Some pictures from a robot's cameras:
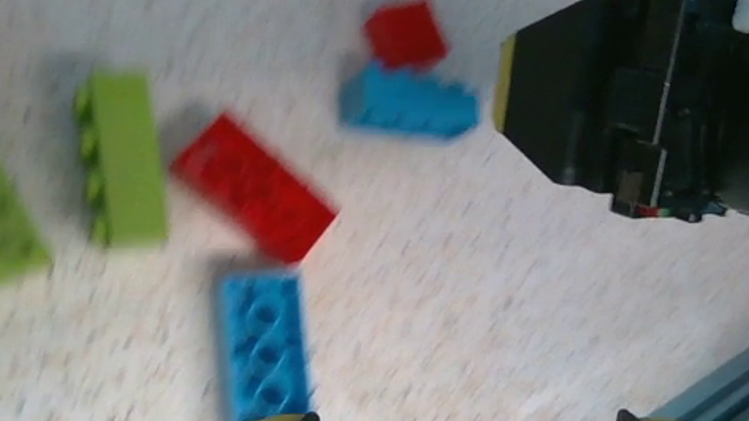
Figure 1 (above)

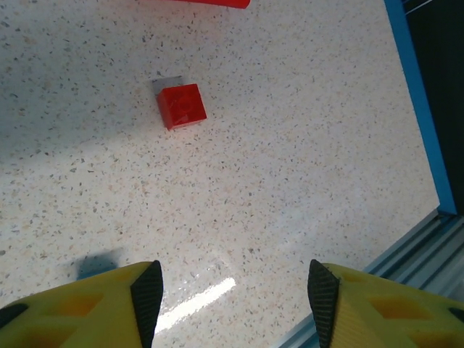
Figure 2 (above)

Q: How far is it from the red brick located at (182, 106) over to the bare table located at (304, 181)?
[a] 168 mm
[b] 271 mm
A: a
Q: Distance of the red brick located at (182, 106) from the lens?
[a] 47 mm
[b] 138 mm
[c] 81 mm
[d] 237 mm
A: d
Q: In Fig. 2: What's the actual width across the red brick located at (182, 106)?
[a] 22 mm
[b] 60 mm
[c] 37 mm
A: c
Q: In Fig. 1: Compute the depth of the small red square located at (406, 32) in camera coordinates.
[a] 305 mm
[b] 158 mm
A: a
